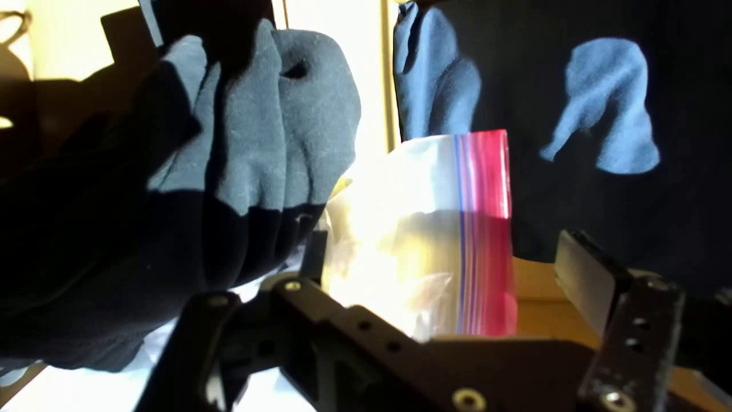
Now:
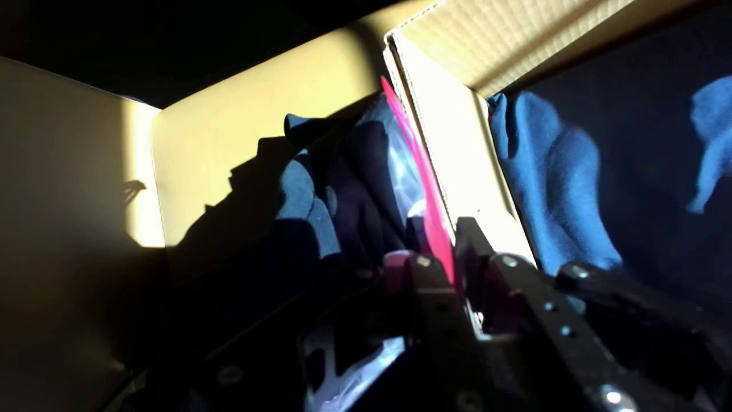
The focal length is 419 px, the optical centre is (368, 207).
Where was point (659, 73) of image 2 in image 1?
[554, 20]
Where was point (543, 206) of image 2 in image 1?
[425, 128]
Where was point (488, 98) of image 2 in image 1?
[400, 4]
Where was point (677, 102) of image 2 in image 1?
[559, 53]
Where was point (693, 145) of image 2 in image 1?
[560, 98]
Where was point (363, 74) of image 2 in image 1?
out of view
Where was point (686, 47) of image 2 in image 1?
[583, 0]
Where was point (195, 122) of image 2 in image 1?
out of view
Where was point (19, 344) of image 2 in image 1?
out of view
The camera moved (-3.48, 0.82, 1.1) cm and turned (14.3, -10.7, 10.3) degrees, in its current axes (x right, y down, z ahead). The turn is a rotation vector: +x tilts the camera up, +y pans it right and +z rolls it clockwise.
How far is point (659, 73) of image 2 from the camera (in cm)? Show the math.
Same point in image 1: (554, 20)
Lens distortion: small
Without the rotation = (554, 20) rotated by (-14.3, 10.7, -10.3) degrees = (606, 87)
Parallax in x = 606 − 659 = -53 px
Pixels from centre = 606 − 368 = 238 px
Depth = (focal length × move right − pixels from centre × move ahead) / parallax = (419 × (-3.48) − 238 × 1.1) / (-53) = (-1458.12 − 261.8) / (-53) = -1719.92 / (-53) = 32.5 cm
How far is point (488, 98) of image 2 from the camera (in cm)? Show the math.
Same point in image 1: (400, 4)
Lens distortion: small
Without the rotation = (400, 4) rotated by (-14.3, 10.7, -10.3) degrees = (448, 109)
Parallax in x = 448 − 488 = -40 px
Pixels from centre = 448 − 368 = 80 px
Depth = (focal length × move right − pixels from centre × move ahead) / parallax = (419 × (-3.48) − 80 × 1.1) / (-40) = (-1458.12 − 88) / (-40) = -1546.12 / (-40) = 38.7 cm
